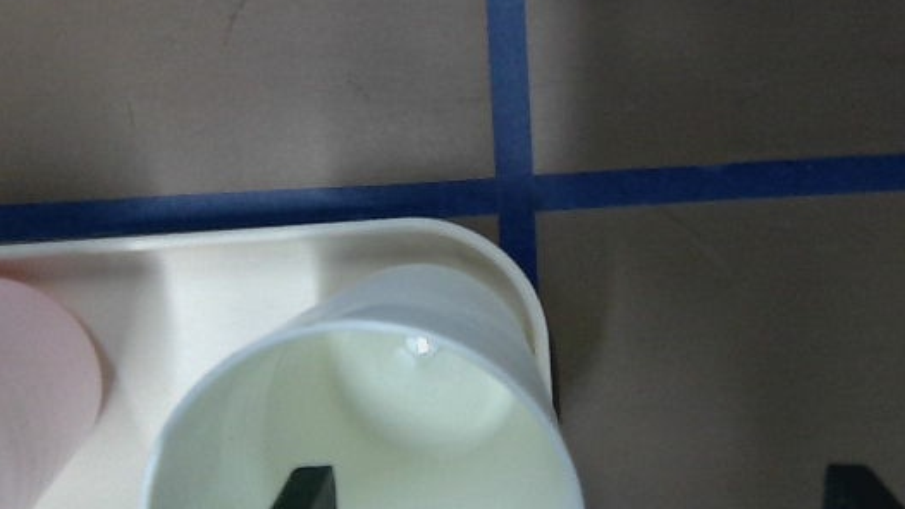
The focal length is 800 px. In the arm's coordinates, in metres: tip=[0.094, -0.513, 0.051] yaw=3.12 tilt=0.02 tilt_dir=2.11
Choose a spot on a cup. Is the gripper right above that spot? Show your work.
Cup: at (405, 382)
Spot straight below the gripper: (570, 375)
Error right in the image ~ -0.046 m
Error up in the image ~ 0.000 m
Image right, in the arm's axes = (cos(yaw), sin(yaw)) = (cos(3.12), sin(3.12)) = (-1.000, 0.022)
Image up, in the arm's axes = (-sin(yaw), cos(yaw)) = (-0.022, -1.000)
Move = error right * image right + error up * image up = -0.046 * (-1.000, 0.022) + 0.000 * (-0.022, -1.000) = (0.046, -0.001) m
Goal = tip + move = (0.094, -0.513) + (0.046, -0.001) = (0.140, -0.514) m
Distance to move = sqrt(0.046**2 + (-0.001)**2) = 0.046 m
Lined up (within 0.02 m)? 0.046 >= 0.02, so no
